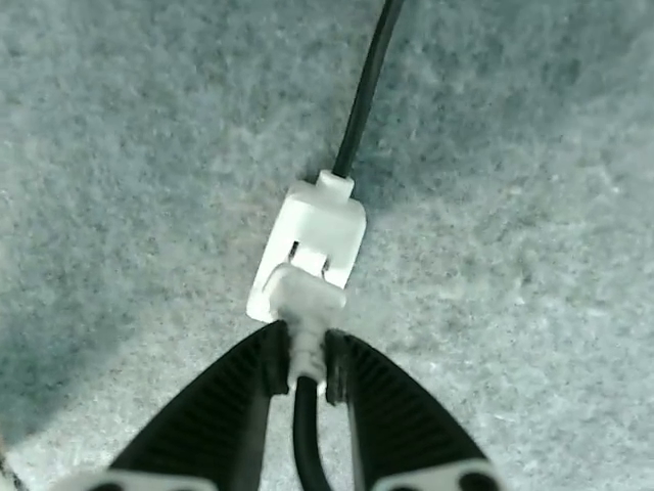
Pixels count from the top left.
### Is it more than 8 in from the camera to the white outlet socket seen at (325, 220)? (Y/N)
N.

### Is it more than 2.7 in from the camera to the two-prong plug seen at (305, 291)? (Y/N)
Y.

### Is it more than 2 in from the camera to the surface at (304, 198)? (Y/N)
Y.

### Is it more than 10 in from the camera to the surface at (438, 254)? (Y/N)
N.

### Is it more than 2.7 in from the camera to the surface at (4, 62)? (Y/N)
Y.

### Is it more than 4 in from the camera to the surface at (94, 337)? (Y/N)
Y.

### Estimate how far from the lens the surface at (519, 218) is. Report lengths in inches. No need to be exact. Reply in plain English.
The surface at (519, 218) sits about 6 in away.

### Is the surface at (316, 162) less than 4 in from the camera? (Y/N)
N.

